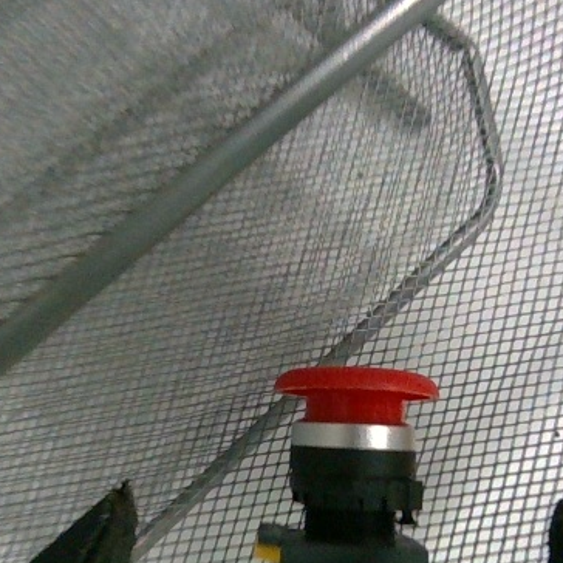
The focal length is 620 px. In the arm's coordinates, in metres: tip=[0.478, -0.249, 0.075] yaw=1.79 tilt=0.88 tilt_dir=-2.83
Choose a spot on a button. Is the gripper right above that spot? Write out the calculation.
Button: at (353, 512)
Going straight down, the gripper lands at: (328, 513)
Error right in the picture ≈ 0.005 m
Error up in the picture ≈ 0.000 m
Picture right, in the arm's axes = (cos(yaw), sin(yaw)) = (cos(1.79), sin(1.79)) = (-0.217, 0.976)
Picture up, in the arm's axes = (-sin(yaw), cos(yaw)) = (-0.976, -0.217)
Move = error right × picture right + error up × picture up = 0.005 × (-0.217, 0.976) + 0.000 × (-0.976, -0.217) = (-0.001, 0.005) m
Goal = tip + move = (0.478, -0.249) + (-0.001, 0.005) = (0.477, -0.244) m
Distance to move = √((-0.001)² + 0.005²) = 0.005 m
Lined up (within 0.02 m)? 0.005 < 0.02, so yes
